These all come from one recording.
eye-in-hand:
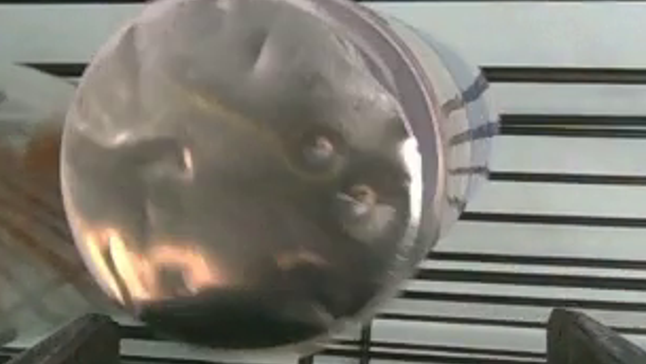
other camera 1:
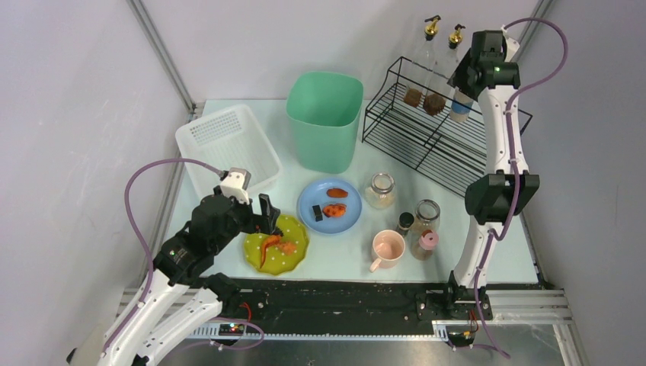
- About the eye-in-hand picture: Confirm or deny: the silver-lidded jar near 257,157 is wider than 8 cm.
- no
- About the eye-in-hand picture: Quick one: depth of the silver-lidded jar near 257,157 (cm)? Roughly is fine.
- 13 cm
